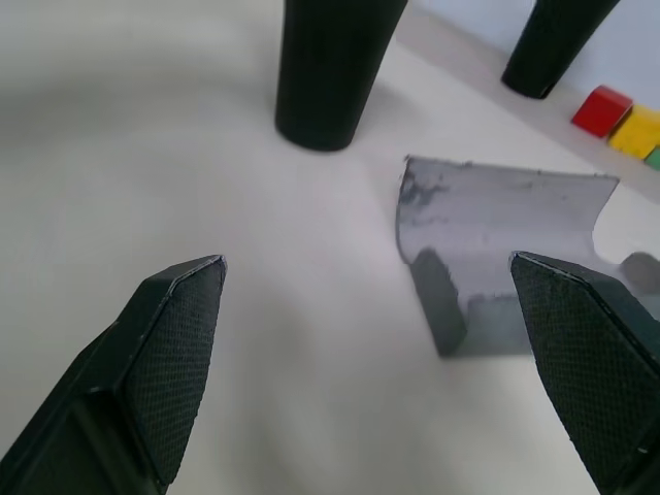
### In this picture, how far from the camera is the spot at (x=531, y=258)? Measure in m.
0.09 meters.

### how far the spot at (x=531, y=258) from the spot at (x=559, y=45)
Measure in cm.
46 centimeters.

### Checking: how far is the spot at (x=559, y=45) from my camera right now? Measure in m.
0.44 meters.

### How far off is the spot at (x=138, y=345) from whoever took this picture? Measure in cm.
6 centimeters.

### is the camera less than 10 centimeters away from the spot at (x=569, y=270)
Yes.

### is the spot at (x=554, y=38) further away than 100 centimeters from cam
No.

